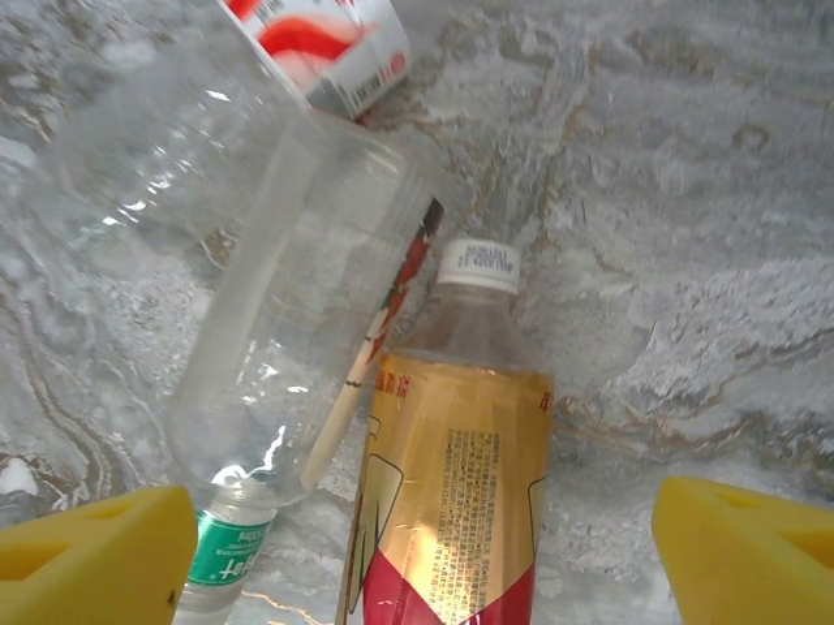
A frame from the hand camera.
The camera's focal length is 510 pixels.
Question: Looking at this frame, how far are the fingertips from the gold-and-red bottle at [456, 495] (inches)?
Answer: 2.7 inches.

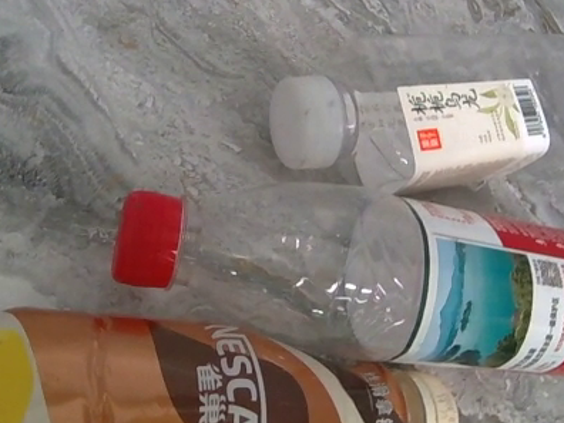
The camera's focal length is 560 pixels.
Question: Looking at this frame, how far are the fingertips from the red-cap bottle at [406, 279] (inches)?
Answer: 4.0 inches.

